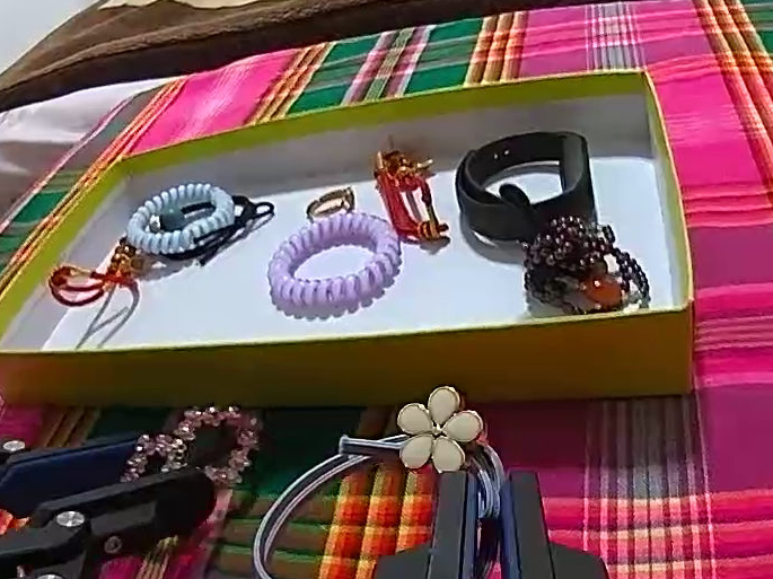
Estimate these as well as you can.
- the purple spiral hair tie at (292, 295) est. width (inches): 2.1
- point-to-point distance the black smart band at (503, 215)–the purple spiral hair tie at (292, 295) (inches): 3.3
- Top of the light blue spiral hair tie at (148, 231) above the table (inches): 0.7
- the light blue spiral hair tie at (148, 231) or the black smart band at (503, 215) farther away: light blue spiral hair tie
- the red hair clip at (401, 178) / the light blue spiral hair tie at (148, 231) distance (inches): 5.0
